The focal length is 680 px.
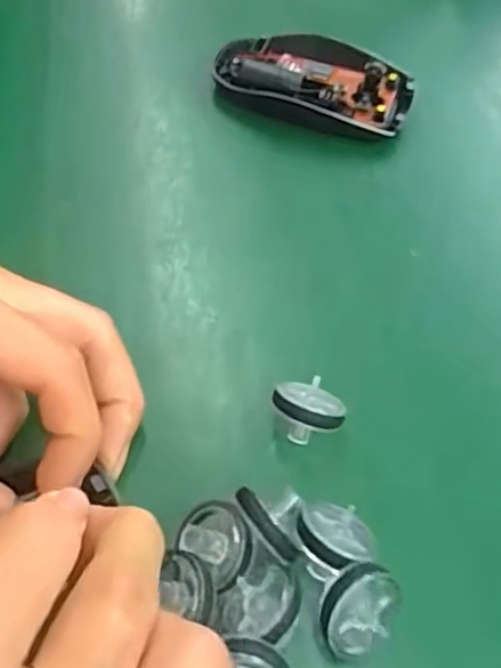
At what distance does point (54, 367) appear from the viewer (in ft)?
0.659

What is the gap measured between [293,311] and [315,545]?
0.881 meters

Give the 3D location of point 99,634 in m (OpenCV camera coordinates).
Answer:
(-0.030, 0.057, 0.149)

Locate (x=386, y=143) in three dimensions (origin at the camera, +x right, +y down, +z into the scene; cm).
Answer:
(6.6, -9.5, 32.2)

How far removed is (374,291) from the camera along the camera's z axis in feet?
3.613

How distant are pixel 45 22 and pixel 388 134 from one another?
695 mm

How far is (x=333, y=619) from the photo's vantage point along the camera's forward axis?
0.201 m

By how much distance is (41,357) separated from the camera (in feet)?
0.656

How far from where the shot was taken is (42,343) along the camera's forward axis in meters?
0.202

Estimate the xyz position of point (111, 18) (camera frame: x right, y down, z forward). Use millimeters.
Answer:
(-185, -419, 842)

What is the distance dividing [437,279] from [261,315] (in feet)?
0.884

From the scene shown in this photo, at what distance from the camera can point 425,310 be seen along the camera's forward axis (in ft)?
3.338

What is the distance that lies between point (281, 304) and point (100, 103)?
409 millimetres

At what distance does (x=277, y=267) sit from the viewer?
42.82 inches

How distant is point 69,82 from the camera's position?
91.0 cm

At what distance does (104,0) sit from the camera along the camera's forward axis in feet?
2.654
